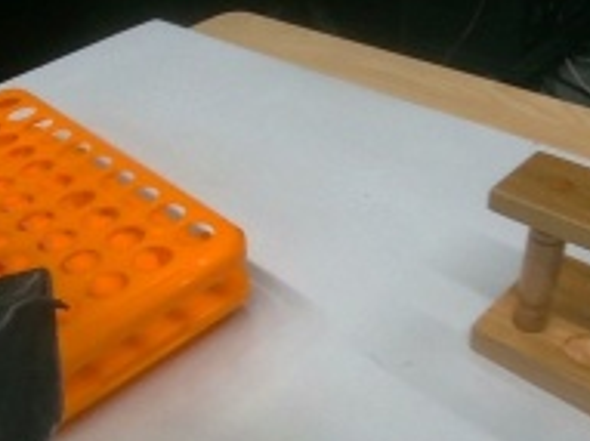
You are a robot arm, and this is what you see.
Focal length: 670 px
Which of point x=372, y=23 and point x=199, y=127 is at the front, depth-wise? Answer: point x=199, y=127
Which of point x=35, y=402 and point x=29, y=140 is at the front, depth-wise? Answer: point x=35, y=402
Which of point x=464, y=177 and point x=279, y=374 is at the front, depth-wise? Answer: point x=279, y=374
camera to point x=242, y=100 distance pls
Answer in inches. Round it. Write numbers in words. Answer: twenty inches
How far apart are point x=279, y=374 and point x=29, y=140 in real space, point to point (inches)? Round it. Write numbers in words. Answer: eight inches
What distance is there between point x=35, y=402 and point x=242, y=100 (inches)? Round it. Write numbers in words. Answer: seventeen inches
